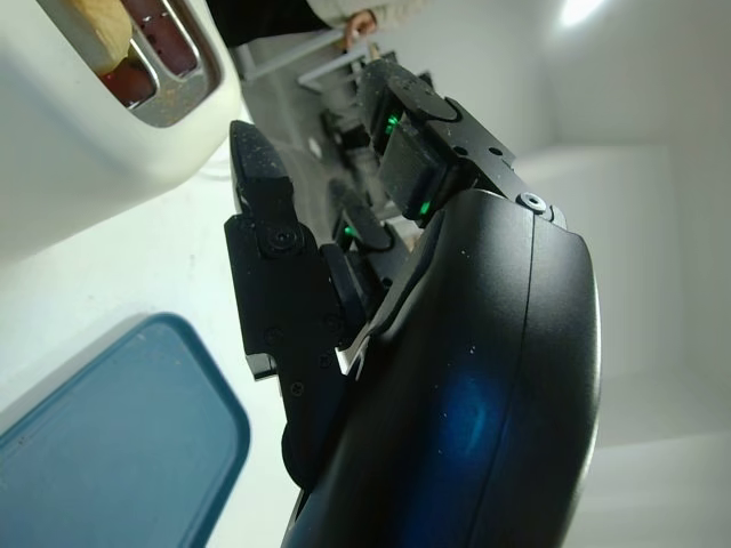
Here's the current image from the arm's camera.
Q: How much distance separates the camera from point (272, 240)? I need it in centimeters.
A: About 8.6 centimeters
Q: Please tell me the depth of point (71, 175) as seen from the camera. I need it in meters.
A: About 0.098 meters
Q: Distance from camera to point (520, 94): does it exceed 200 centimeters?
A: Yes
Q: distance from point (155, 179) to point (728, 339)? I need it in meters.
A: About 4.178 meters
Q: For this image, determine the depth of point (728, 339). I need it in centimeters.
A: About 274.7 centimeters
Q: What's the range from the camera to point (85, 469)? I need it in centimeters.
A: About 20.6 centimeters
